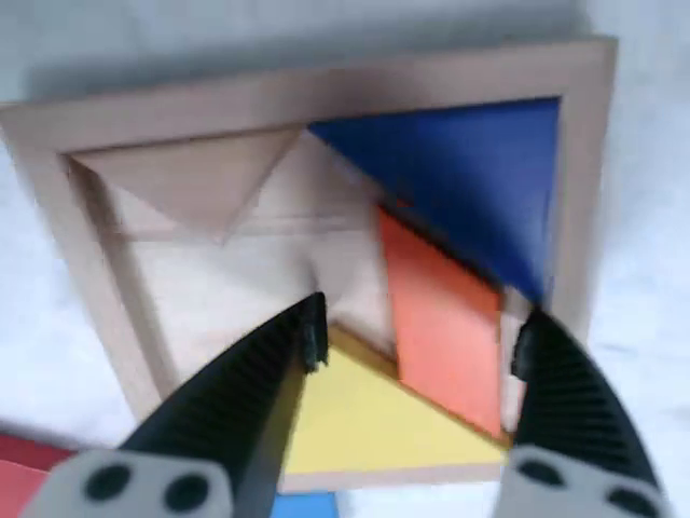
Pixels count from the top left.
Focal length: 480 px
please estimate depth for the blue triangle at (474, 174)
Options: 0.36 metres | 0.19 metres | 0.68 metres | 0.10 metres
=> 0.10 metres
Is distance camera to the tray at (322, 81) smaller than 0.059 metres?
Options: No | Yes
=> No
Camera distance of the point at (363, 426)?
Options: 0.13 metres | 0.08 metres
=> 0.13 metres
